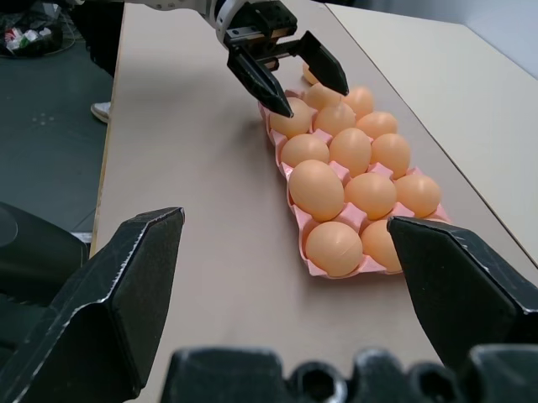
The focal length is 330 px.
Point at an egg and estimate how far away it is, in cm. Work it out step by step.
Position in the image: (333, 247)
Edge pixels: (312, 230), (357, 264)
Apparent size = √((357 - 312)² + (264 - 230)²) = 56 px
Actual size ≈ 3.9 cm
Depth = focal length · actual size / apparent size = 330 · 3.9 / 56 = 23.0 cm
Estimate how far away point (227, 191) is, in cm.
29.2
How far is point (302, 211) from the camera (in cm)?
25.0
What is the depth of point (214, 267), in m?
0.240
